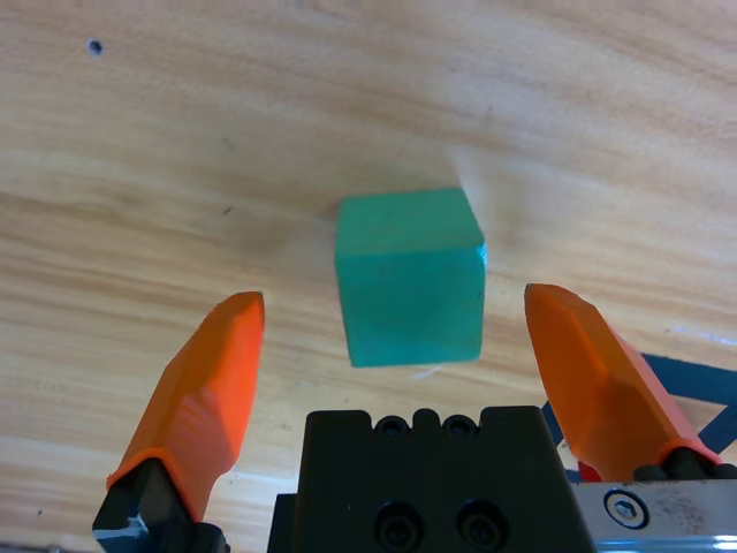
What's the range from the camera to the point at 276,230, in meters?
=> 0.160 meters
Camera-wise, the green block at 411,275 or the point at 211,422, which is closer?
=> The point at 211,422
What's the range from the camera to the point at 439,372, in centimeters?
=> 19.7 centimeters
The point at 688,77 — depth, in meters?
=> 0.131 meters
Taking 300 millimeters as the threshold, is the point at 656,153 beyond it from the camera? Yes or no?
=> No
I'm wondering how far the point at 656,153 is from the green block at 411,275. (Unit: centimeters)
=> 9.2 centimeters
